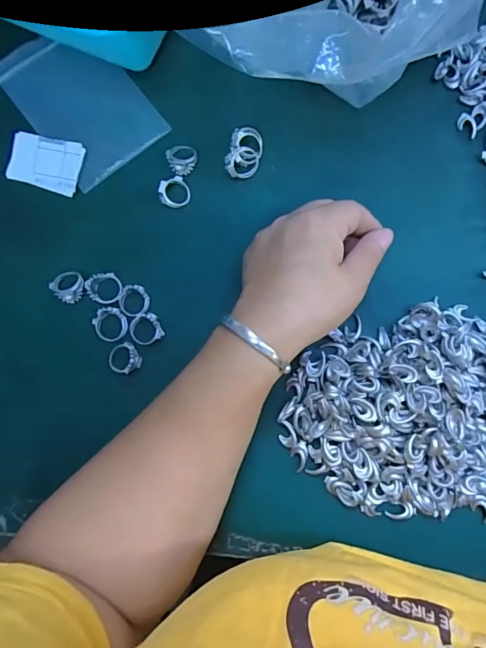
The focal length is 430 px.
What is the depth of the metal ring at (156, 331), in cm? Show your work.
Edges: (137, 314), (152, 344)
True size ≈ 2.4 cm
Apparent size = √((152 − 137)² + (344 − 314)²) = 34 px
Distance from the camera = focal length × true size ÷ apparent size = 430 × 2.4 ÷ 34 = 30.4 cm
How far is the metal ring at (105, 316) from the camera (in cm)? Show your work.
Edges: (91, 324), (128, 324)
True size ≈ 2.6 cm
Apparent size = 128 − 91 = 37 px
Distance from the camera = focal length × true size ÷ apparent size = 430 × 2.6 ÷ 37 = 30.2 cm
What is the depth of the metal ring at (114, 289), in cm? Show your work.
Edges: (84, 287), (123, 287)
True size ≈ 2.7 cm
Apparent size = 123 − 84 = 39 px
Distance from the camera = focal length × true size ÷ apparent size = 430 × 2.7 ÷ 39 = 29.8 cm
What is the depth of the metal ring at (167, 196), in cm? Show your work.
Edges: (176, 175), (176, 209)
True size ≈ 2.4 cm
Apparent size = 209 − 175 = 34 px
Distance from the camera = focal length × true size ÷ apparent size = 430 × 2.4 ÷ 34 = 30.4 cm
